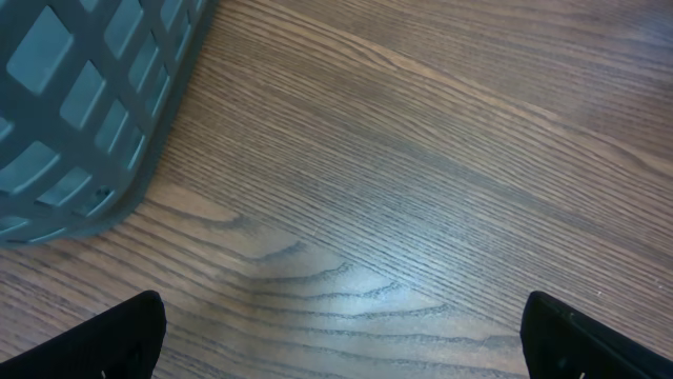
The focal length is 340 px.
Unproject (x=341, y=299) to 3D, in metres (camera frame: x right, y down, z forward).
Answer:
(0.002, 0.063, 0.198)

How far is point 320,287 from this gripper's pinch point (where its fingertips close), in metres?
0.11

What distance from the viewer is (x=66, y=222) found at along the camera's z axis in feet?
0.47

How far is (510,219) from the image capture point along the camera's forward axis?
0.734ft

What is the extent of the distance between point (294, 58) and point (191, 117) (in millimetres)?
85

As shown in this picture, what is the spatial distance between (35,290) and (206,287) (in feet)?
0.30

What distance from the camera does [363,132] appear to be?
235 millimetres

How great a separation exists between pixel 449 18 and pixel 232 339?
28.3 cm

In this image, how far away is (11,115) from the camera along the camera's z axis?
0.09 m

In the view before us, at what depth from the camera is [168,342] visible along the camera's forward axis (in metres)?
0.18

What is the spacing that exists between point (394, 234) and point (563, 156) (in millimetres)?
140

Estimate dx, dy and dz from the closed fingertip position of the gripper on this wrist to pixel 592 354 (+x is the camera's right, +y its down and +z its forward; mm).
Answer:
(49, -3, -31)

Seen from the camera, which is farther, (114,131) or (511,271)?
(511,271)

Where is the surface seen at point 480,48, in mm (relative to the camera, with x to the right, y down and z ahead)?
(113, -113, 270)

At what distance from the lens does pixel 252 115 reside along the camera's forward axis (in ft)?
0.76

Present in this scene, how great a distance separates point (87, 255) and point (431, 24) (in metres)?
0.29

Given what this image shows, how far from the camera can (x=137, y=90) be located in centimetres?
15.0

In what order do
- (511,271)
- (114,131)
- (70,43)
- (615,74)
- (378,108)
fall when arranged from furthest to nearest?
1. (615,74)
2. (378,108)
3. (511,271)
4. (114,131)
5. (70,43)

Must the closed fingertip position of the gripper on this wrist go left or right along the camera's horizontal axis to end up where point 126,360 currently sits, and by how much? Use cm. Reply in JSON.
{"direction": "left", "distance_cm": 5.0}

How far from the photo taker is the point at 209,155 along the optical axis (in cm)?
22.0

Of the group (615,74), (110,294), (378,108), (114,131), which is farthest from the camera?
(615,74)

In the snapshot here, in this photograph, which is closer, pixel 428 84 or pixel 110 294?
pixel 110 294

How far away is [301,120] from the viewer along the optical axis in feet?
0.77

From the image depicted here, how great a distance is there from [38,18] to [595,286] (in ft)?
0.96

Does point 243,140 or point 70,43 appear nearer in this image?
point 70,43

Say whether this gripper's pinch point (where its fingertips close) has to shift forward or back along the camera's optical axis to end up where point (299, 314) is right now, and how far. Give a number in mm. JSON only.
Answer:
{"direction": "forward", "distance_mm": 98}

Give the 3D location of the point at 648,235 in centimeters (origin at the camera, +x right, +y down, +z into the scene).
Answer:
(21.0, 3.0, 22.9)
